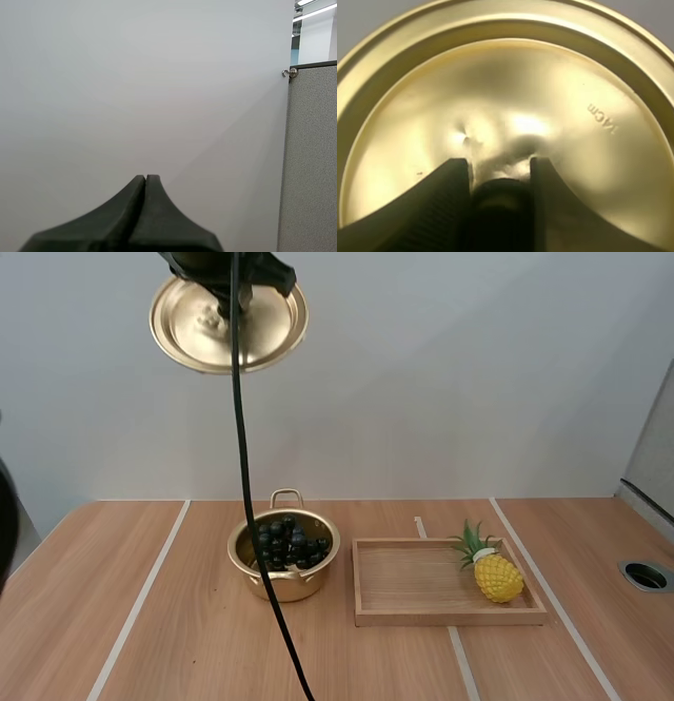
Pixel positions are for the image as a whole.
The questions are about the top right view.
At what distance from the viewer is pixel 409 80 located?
0.496 ft

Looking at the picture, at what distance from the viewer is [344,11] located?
0.247 metres

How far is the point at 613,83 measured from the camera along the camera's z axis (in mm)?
143

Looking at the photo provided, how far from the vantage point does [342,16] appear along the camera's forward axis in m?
0.250

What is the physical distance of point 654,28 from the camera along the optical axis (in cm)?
37.4

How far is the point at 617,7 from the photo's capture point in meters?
0.331

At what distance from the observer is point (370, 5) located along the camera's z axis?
0.821 feet

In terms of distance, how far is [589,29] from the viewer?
0.453 feet

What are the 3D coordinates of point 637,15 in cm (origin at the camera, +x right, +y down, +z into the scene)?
(13.8, -11.7, 34.9)

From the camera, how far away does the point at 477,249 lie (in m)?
0.118
